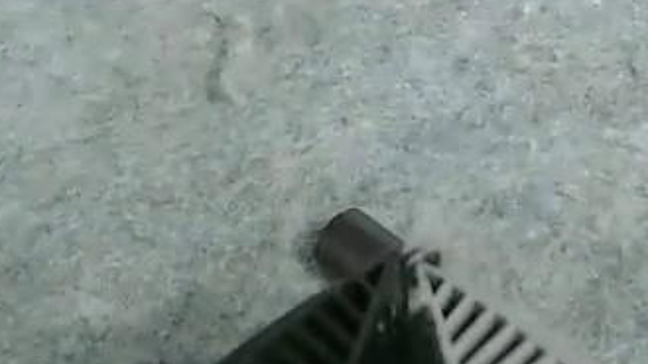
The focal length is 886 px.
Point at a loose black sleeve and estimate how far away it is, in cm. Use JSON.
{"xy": [355, 242], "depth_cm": 21.5}
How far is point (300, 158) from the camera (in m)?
0.253
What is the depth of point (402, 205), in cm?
23.9
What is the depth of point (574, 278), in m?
0.222
